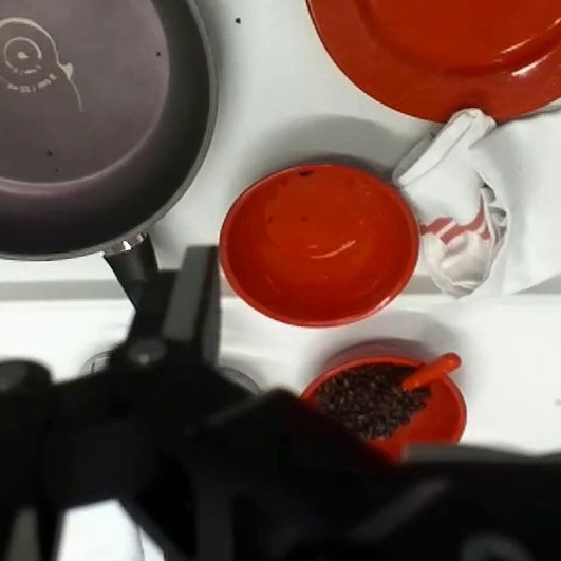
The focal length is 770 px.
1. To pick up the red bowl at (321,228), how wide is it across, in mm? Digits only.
163
